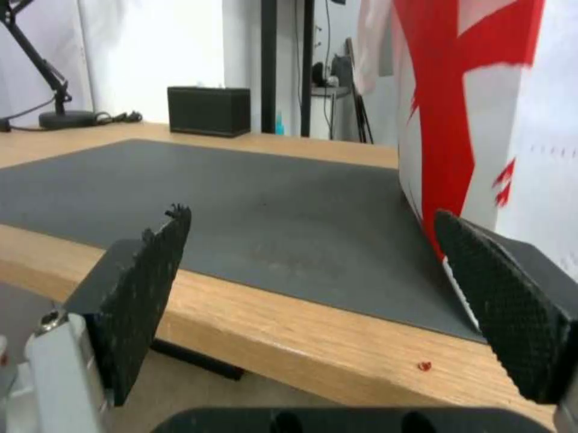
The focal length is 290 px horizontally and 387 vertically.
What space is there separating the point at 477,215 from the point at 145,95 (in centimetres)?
105.8

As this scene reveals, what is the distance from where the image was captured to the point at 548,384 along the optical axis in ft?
0.242

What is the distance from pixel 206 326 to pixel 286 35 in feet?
4.147

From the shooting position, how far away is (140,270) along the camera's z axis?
3.41 inches

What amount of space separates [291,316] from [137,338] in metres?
0.161

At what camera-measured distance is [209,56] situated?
0.901 metres

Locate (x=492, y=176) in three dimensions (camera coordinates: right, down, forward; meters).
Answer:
(0.136, -0.018, 0.197)

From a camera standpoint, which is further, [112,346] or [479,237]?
[479,237]

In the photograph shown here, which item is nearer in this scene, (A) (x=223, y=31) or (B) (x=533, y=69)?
(B) (x=533, y=69)

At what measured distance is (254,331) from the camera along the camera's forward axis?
0.733 ft

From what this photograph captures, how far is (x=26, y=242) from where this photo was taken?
314 millimetres

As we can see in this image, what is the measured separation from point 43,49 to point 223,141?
30.92 inches

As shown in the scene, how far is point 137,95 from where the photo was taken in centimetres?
101.1

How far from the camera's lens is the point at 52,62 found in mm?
1018

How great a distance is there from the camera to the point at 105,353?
7.2 cm

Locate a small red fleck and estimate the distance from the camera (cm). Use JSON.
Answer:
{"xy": [424, 365], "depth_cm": 20.2}

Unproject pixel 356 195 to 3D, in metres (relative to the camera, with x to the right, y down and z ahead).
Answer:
(0.100, -0.021, 0.446)

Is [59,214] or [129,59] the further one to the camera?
[129,59]
